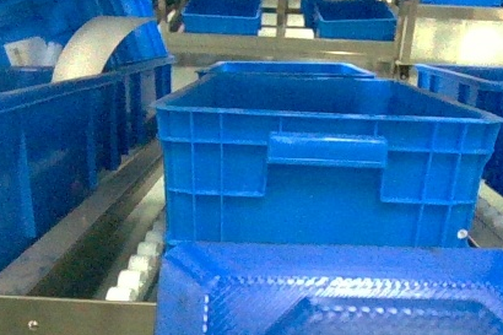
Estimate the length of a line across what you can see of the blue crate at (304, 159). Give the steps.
True size ≈ 29.1 cm
Opposite edges: (164, 158), (484, 161)
Size in pixels = √((484 - 164)² + (161 - 158)²) = 320 px
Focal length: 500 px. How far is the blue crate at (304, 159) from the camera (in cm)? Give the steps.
Depth = focal length × true size / size in pixels = 500 × 29.1 / 320 = 45.5 cm
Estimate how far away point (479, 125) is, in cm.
43.0
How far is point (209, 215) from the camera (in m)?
0.469
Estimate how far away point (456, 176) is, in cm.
45.1
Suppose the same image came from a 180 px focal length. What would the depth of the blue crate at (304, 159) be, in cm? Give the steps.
Depth = focal length × true size / size in pixels = 180 × 29.1 / 320 = 16.4 cm
